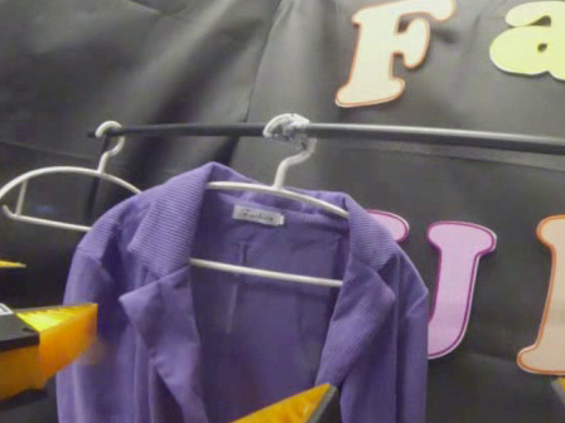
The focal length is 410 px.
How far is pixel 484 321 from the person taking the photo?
0.614 metres

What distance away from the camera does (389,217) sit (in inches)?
30.46

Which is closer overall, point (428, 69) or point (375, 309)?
point (375, 309)

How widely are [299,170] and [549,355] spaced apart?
693 mm

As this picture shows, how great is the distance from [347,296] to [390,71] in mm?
663

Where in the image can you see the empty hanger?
(49, 188)

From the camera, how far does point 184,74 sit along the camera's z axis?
924mm

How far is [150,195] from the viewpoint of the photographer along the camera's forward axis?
0.417m

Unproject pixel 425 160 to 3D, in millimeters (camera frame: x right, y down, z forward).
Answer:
(276, -116, 746)

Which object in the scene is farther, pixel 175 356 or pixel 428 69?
pixel 428 69

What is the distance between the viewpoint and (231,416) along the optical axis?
41.5 centimetres

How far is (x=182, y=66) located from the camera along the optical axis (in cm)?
91.8

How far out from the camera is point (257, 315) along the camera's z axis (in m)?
0.449

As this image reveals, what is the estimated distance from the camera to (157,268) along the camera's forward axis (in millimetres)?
391

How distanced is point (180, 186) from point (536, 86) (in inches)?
26.72

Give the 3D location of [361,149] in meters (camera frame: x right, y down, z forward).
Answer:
(0.166, -0.153, 0.852)

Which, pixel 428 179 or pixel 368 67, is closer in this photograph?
pixel 428 179

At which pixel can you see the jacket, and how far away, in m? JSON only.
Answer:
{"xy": [225, 350], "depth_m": 0.434}

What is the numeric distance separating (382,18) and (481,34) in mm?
282
